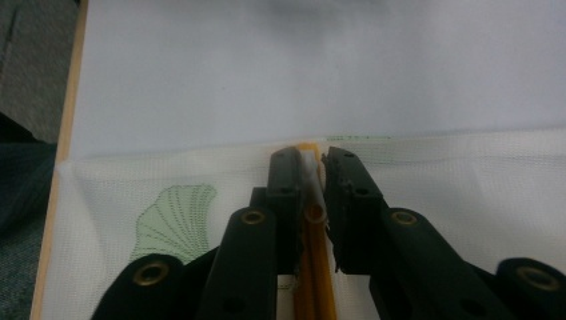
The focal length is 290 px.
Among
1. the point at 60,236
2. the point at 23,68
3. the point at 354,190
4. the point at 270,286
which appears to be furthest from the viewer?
the point at 23,68

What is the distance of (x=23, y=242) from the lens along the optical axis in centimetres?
17.8

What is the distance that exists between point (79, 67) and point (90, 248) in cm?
8.2

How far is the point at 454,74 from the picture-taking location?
13.3 cm

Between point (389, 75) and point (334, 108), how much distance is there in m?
0.031

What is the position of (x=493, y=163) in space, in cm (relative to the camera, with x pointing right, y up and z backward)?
(8.6, -0.2, -11.8)

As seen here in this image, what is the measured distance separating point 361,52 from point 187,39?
0.269 ft

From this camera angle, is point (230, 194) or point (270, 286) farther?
point (230, 194)

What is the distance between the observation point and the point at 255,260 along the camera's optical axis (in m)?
0.052

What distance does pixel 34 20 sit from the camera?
3.078ft

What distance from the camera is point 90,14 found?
14.1cm

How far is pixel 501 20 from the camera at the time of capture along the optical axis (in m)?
0.142

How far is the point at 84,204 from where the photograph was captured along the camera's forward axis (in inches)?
4.41

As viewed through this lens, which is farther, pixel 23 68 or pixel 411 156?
pixel 23 68

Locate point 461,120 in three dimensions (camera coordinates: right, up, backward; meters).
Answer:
(0.077, 0.017, -0.125)

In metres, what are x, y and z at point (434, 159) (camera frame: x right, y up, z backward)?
(0.062, 0.000, -0.119)

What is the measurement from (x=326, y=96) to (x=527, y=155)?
0.284 feet

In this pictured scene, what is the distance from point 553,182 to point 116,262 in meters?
0.172

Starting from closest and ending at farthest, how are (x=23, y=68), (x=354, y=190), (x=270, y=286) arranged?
(x=270, y=286) → (x=354, y=190) → (x=23, y=68)

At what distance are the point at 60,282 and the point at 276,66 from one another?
0.120 meters

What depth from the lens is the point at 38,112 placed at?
84.2 cm

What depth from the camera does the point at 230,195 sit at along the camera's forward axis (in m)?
0.111

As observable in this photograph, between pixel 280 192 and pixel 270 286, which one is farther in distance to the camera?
pixel 280 192
